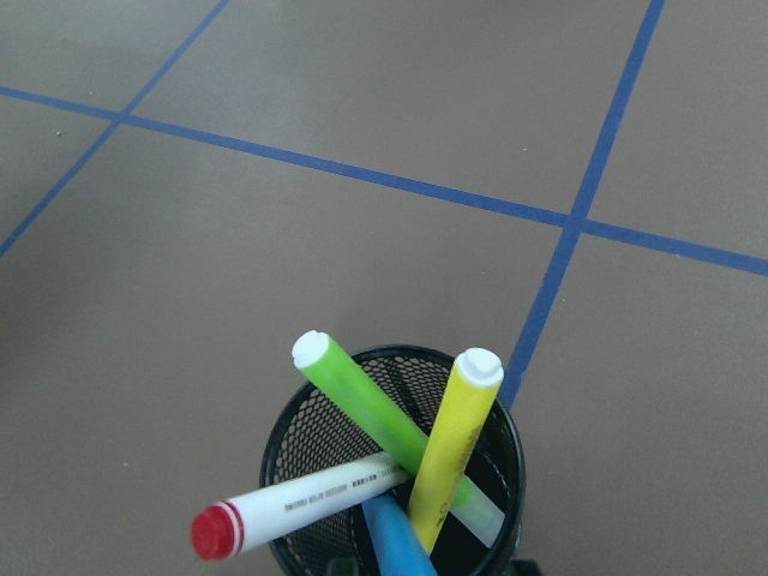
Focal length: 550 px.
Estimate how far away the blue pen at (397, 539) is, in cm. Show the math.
Actual size ~ 1.4 cm
Edge pixels: (375, 552), (413, 532)
Size in pixels = sqrt((413 - 375)**2 + (552 - 532)**2) = 43 px
Distance from the camera = focal length * actual size / size in pixels = 550 * 1.4 / 43 = 17.9 cm
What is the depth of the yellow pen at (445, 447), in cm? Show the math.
Actual size ~ 1.3 cm
Edge pixels: (429, 442), (470, 456)
Size in pixels = sqrt((470 - 429)**2 + (456 - 442)**2) = 43 px
Distance from the camera = focal length * actual size / size in pixels = 550 * 1.3 / 43 = 16.6 cm
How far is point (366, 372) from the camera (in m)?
0.236
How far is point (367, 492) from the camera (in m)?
0.188
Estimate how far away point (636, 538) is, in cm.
24.1
